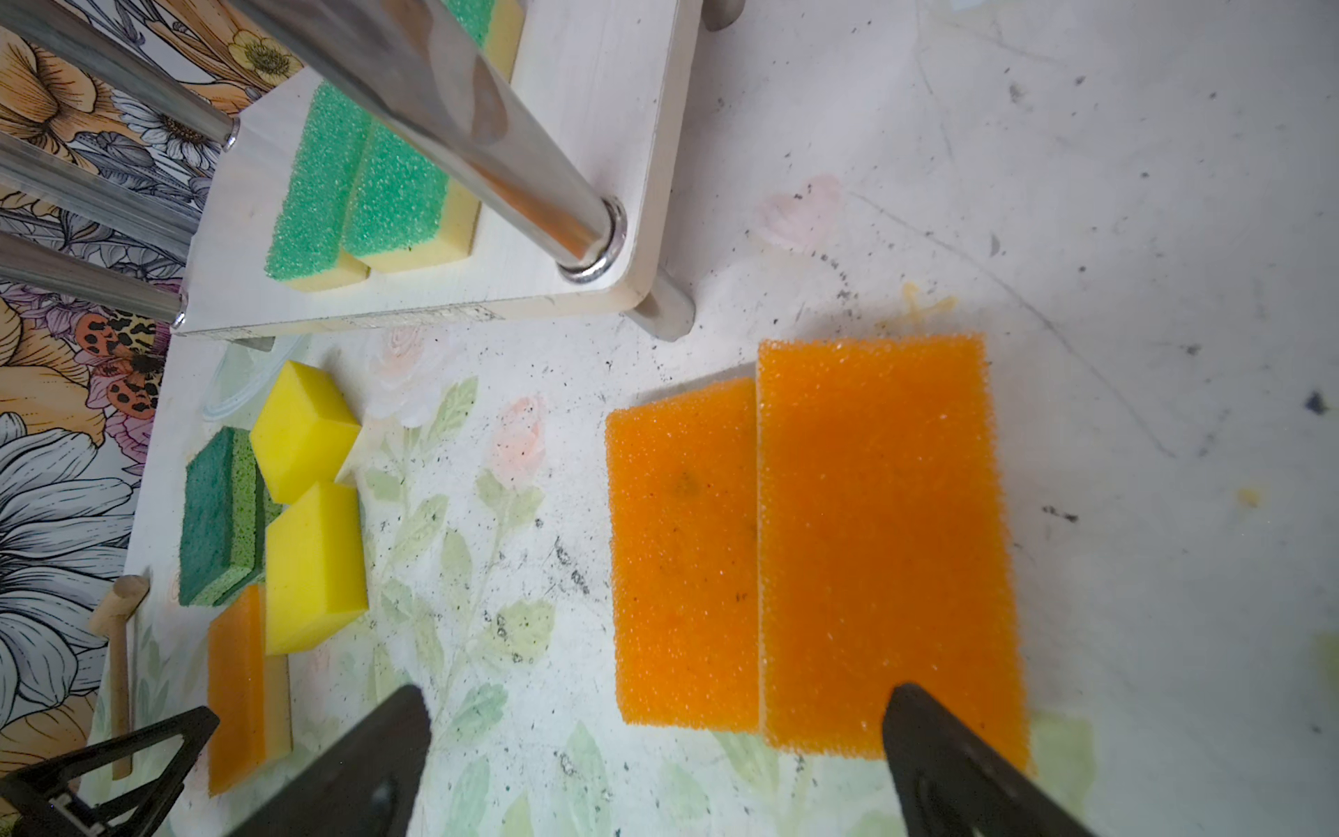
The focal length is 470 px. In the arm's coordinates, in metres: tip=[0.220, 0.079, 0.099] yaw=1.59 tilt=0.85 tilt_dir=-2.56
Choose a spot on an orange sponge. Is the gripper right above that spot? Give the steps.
Orange sponge: pixel (681, 443)
Going straight down, the gripper lands at: (749, 657)
Error right in the image: about -0.030 m
Error up in the image: about 0.069 m
Image right, in the arm's axes = (cos(yaw), sin(yaw)) = (cos(1.59), sin(1.59)) = (-0.019, 1.000)
Image up, in the arm's axes = (-sin(yaw), cos(yaw)) = (-1.000, -0.019)
Move = error right * image right + error up * image up = -0.030 * (-0.019, 1.000) + 0.069 * (-1.000, -0.019) = (-0.068, -0.031) m
Target = tip + move = (0.220, 0.079) + (-0.068, -0.031) = (0.152, 0.048) m
Distance to move = sqrt((-0.068)^2 + (-0.031)^2) = 0.075 m
Lined up (within 0.02 m)? 0.075 >= 0.02, so no
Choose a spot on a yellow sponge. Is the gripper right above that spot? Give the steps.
Yellow sponge: pixel (314, 536)
Going straight down, the gripper lands at: (749, 657)
Error right in the image: about -0.291 m
Error up in the image: about 0.041 m
Image right, in the arm's axes = (cos(yaw), sin(yaw)) = (cos(1.59), sin(1.59)) = (-0.019, 1.000)
Image up, in the arm's axes = (-sin(yaw), cos(yaw)) = (-1.000, -0.019)
Move = error right * image right + error up * image up = -0.291 * (-0.019, 1.000) + 0.041 * (-1.000, -0.019) = (-0.035, -0.292) m
Target = tip + move = (0.220, 0.079) + (-0.035, -0.292) = (0.185, -0.213) m
Distance to move = sqrt((-0.035)^2 + (-0.292)^2) = 0.294 m
Lined up (within 0.02 m)? 0.294 >= 0.02, so no
